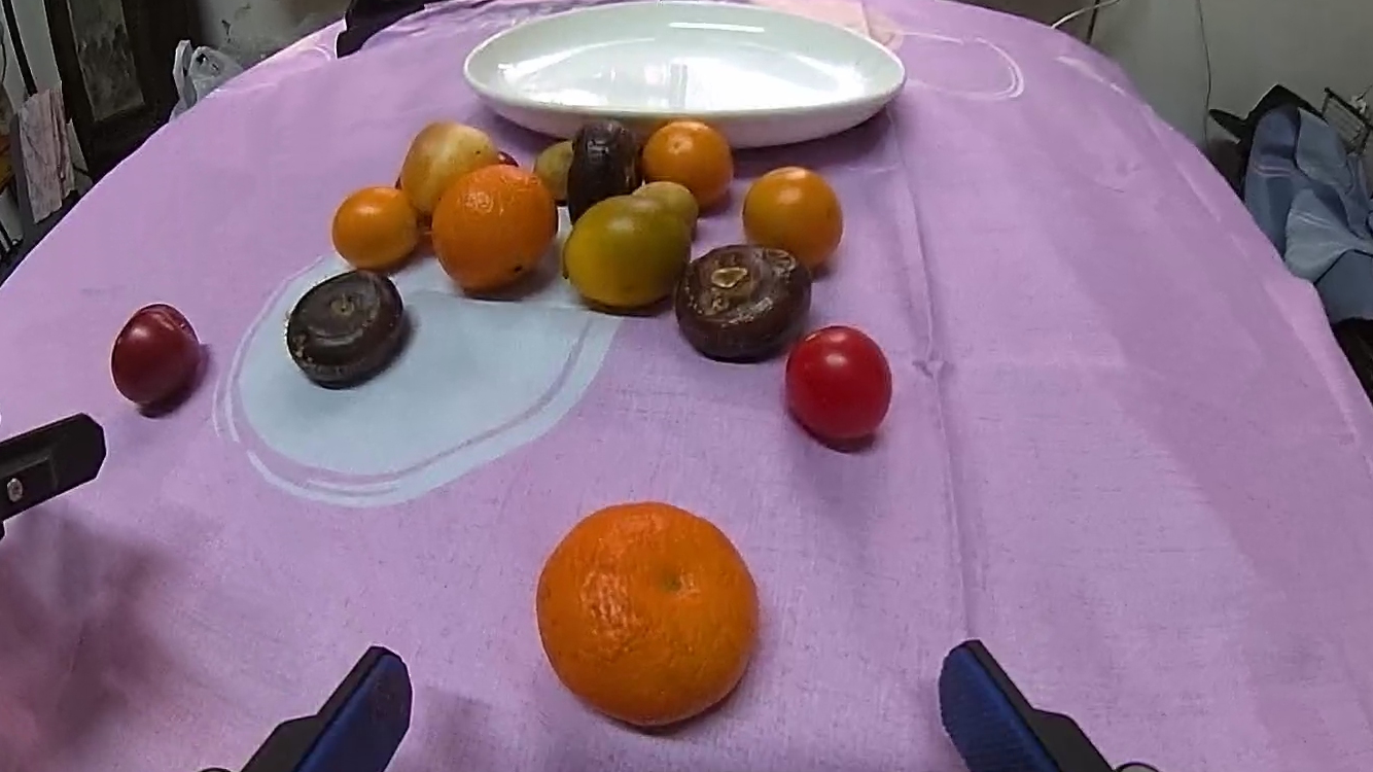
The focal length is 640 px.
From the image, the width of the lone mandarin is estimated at 4.4 centimeters.
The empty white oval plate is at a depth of 34.5 centimeters.
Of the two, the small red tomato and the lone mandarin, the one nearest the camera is the lone mandarin.
